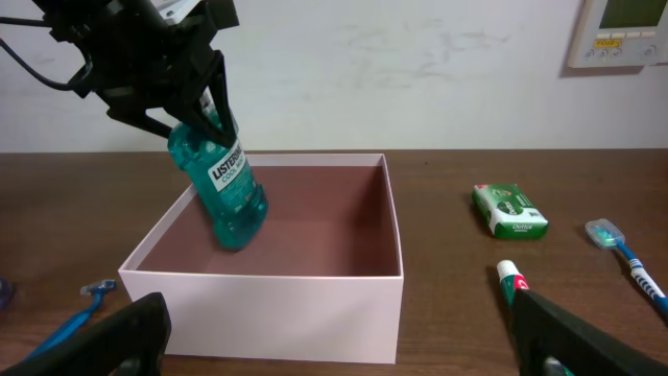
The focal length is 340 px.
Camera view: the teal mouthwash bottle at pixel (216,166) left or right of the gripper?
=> left
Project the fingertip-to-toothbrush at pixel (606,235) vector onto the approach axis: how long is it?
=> 0.241 meters
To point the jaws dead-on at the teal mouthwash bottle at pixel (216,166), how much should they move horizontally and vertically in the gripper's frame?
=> left by 0.104 meters; down by 0.038 meters
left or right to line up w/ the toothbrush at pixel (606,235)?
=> right
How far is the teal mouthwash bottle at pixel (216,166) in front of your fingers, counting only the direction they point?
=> 0.210 meters
